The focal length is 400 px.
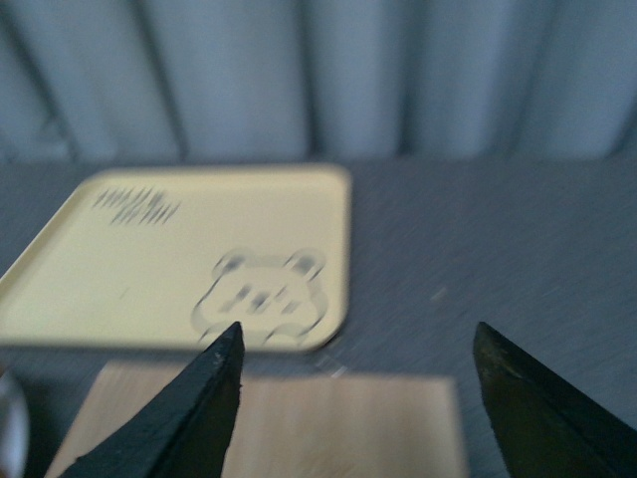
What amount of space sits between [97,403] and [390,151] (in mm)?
363

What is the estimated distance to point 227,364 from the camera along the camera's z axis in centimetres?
8.4

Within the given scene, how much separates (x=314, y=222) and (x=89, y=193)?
28.5 cm

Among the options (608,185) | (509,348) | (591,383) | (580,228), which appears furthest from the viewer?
(608,185)

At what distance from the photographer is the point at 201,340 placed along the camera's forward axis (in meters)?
0.296

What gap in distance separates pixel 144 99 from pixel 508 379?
484 mm

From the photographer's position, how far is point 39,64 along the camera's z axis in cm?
44.7

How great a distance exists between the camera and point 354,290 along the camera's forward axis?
315 mm

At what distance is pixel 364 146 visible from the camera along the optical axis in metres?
0.461

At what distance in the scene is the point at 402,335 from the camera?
0.281 meters

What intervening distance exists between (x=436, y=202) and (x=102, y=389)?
0.316 m

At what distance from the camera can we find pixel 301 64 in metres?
0.409

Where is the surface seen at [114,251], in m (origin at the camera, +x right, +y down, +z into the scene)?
(-0.200, 0.007, 0.388)

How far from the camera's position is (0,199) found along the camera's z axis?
488mm

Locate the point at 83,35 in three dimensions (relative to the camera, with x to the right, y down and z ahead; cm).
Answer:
(-24.3, -21.5, 40.5)

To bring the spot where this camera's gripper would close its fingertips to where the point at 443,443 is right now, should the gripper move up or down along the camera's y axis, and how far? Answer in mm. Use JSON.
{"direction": "down", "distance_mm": 85}

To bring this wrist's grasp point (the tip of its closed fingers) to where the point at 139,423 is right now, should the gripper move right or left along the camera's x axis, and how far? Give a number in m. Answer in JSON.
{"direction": "left", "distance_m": 0.038}

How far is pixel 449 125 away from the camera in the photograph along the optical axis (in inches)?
18.12

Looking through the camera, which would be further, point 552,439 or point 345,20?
point 345,20

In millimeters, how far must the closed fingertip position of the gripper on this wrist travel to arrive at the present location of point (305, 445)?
153

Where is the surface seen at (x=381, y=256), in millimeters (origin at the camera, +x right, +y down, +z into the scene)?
(53, 11, 338)

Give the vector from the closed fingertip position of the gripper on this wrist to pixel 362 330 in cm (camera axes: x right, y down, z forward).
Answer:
(2.4, 4.0, 18.8)

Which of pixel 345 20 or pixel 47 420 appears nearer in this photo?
pixel 47 420

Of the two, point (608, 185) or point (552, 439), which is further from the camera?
point (608, 185)

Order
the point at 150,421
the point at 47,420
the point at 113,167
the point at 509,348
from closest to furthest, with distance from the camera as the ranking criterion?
the point at 150,421 < the point at 509,348 < the point at 47,420 < the point at 113,167

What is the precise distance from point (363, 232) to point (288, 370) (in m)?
0.147

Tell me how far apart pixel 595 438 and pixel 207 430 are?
6.8cm
